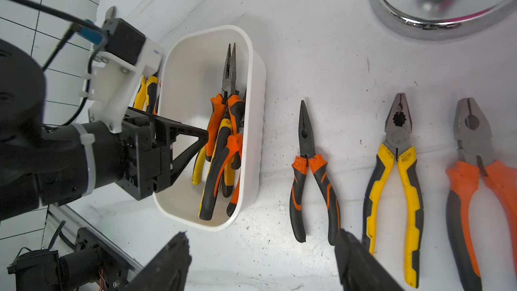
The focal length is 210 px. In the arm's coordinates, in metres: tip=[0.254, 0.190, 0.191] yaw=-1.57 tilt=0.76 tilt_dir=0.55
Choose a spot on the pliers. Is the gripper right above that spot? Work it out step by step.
Pliers: pixel (223, 139)
Going straight down, the gripper lands at: (327, 196)
Error right in the picture ≈ -0.128 m
Error up in the picture ≈ 0.064 m
Picture right, in the arm's axes = (cos(yaw), sin(yaw)) = (cos(-1.57), sin(-1.57)) = (0.001, -1.000)
Picture up, in the arm's axes = (-sin(yaw), cos(yaw)) = (1.000, 0.001)
Move = error right × picture right + error up × picture up = -0.128 × (0.001, -1.000) + 0.064 × (1.000, 0.001) = (0.064, 0.128) m
Goal = tip + move = (0.254, 0.190) + (0.064, 0.128) = (0.318, 0.318) m
Length of the move = √(0.064² + 0.128²) = 0.143 m
Lined up (within 0.02 m)? 0.143 ≥ 0.02, so no
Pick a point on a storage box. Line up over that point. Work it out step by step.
Storage box: pixel (255, 98)
Going straight down, the gripper lands at: (327, 196)
Error right in the picture ≈ -0.078 m
Error up in the picture ≈ 0.110 m
Picture right, in the arm's axes = (cos(yaw), sin(yaw)) = (cos(-1.57), sin(-1.57)) = (0.001, -1.000)
Picture up, in the arm's axes = (-sin(yaw), cos(yaw)) = (1.000, 0.001)
Move = error right × picture right + error up × picture up = -0.078 × (0.001, -1.000) + 0.110 × (1.000, 0.001) = (0.110, 0.078) m
Goal = tip + move = (0.254, 0.190) + (0.110, 0.078) = (0.364, 0.268) m
Length of the move = √(0.110² + 0.078²) = 0.135 m
Already lined up (within 0.02 m)? 0.135 ≥ 0.02, so no
